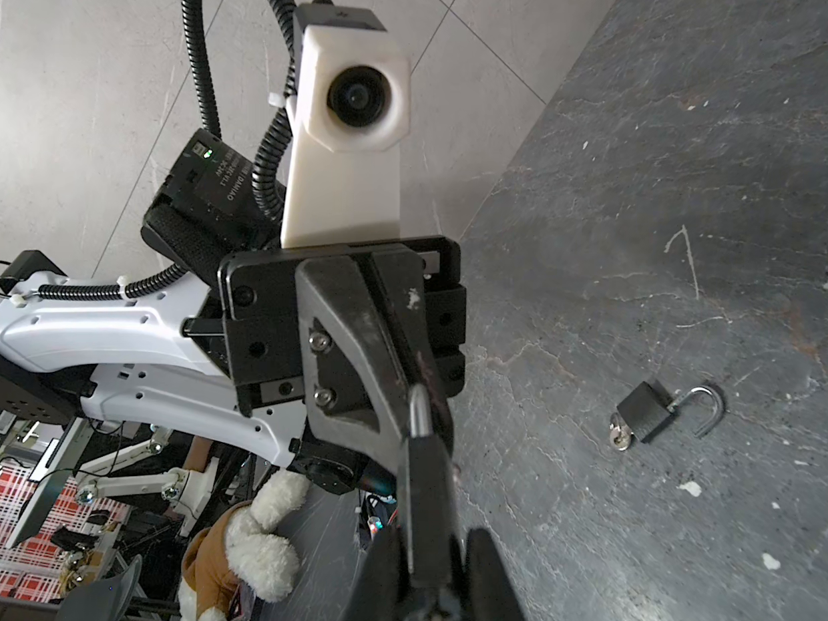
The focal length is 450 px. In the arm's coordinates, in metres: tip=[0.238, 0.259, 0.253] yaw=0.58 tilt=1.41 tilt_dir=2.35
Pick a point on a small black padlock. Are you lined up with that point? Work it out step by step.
Small black padlock: at (645, 410)
Spot straight below the gripper: below the image
Offset right in the image ~ -0.030 m
Offset up in the image ~ 0.148 m
Image right, in the arm's axes = (cos(yaw), sin(yaw)) = (cos(0.58), sin(0.58)) = (0.836, 0.548)
Image up, in the arm's axes = (-sin(yaw), cos(yaw)) = (-0.548, 0.836)
Move = offset right * image right + offset up * image up = -0.030 * (0.836, 0.548) + 0.148 * (-0.548, 0.836) = (-0.106, 0.107) m
Target = tip + move = (0.238, 0.259) + (-0.106, 0.107) = (0.132, 0.366) m
Length of the move = sqrt((-0.106)**2 + 0.107**2) = 0.151 m
Lined up (within 0.02 m)? 0.151 >= 0.02, so no
